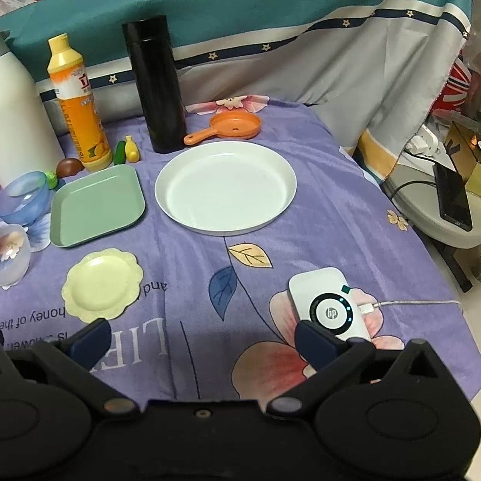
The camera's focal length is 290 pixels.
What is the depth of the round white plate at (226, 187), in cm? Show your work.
Actual size ≈ 18.7 cm
Edge pixels: (155, 188), (296, 188)
Size in pixels = 296 - 155 = 141 px
Depth = focal length · actual size / size in pixels = 290 · 18.7 / 141 = 38.5 cm
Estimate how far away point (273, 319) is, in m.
0.259
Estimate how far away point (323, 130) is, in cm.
46.8
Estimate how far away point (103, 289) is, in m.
0.299
